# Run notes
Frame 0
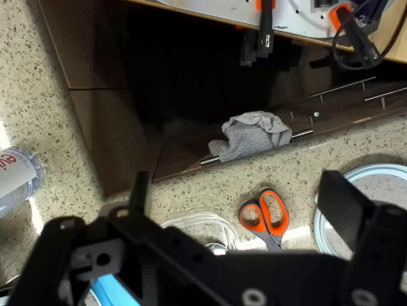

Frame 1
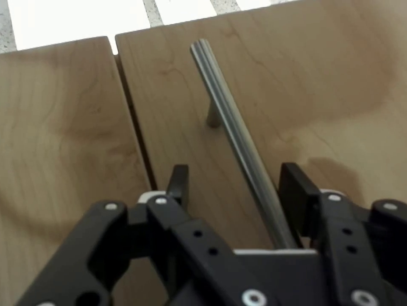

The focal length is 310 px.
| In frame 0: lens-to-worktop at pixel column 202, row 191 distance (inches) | 18.3 |
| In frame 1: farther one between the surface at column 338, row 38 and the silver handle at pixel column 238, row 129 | surface at column 338, row 38 |
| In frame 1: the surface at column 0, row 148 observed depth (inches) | 6.8 |
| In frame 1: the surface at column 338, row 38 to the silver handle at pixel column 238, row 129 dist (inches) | 5.3 |
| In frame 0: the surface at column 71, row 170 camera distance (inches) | 17.5 |
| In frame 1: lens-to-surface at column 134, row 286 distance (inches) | 5.8 |
